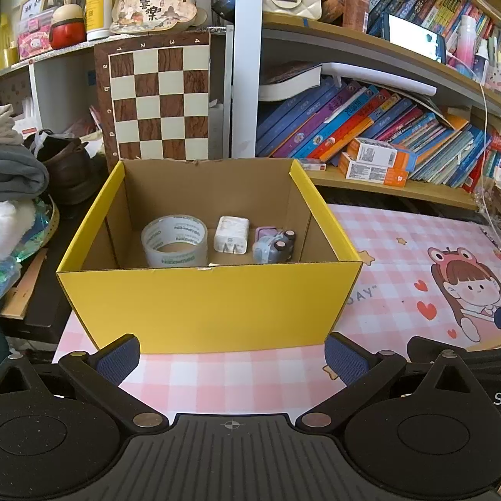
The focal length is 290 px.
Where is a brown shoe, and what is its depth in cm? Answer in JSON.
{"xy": [68, 169], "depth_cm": 35.0}
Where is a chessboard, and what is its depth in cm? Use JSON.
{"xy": [157, 102], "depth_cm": 31.0}
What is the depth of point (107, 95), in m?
0.295
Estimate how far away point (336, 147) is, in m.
0.517
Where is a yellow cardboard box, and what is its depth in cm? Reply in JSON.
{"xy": [209, 308], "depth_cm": 22.8}
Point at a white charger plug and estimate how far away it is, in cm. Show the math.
Position in the image: (231, 235)
Endpoints: (215, 233), (248, 237)
Size in the image = √((248 - 215)² + (237 - 233)²) = 33 px
True size ≈ 4.3 cm
Distance from the camera = focal length · true size / size in the image = 290 · 4.3 / 33 = 37.8 cm
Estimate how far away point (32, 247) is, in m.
0.313
